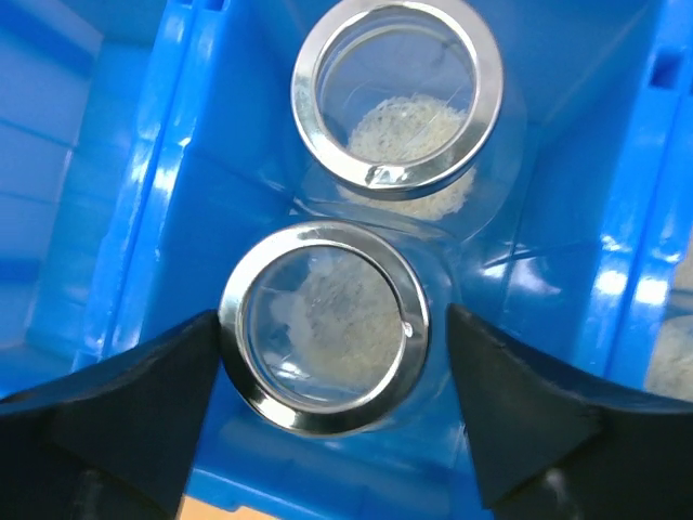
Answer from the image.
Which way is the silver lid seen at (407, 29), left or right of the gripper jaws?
right
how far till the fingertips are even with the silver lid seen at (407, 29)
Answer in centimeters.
6.4 centimeters
